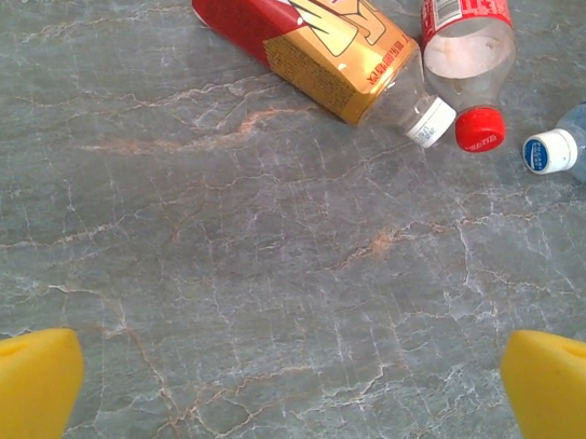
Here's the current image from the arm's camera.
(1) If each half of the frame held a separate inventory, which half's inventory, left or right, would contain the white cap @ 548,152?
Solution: right
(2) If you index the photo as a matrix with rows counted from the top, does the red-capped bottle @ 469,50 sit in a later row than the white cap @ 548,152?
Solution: no
